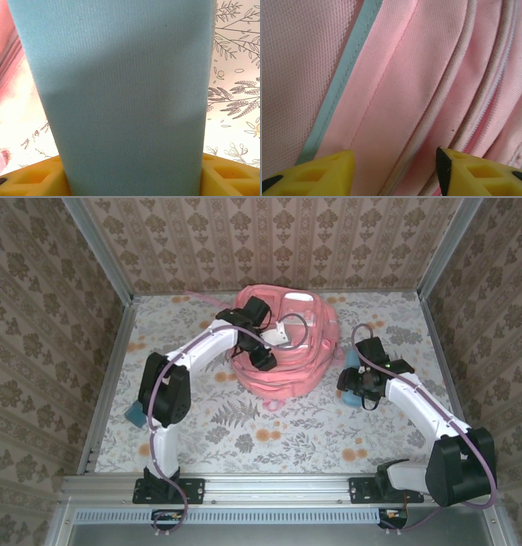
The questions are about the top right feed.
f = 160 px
- State the gripper-frame displacement from the fingertips to the backpack near (384, 81). Use inches. Format: JSON Positive means left and down and forward.
- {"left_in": 0.3, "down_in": -1.6, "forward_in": 0.7}
